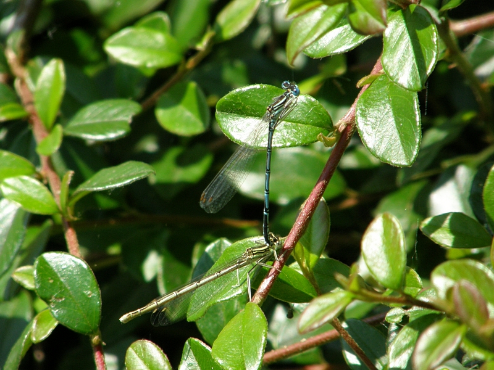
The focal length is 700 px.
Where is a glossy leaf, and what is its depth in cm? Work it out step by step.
Position in the image: (254, 109)
Endpoints: (216, 109), (332, 125)
Size in the image = sqrt((332 - 216)^2 + (125 - 109)^2) = 117 px
True size: about 2.4 cm
Distance from the camera = focal length * true size / size in the image = 700 * 2.4 / 117 = 14.4 cm
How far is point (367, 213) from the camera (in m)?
0.21
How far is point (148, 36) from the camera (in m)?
0.19
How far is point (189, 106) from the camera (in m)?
0.19
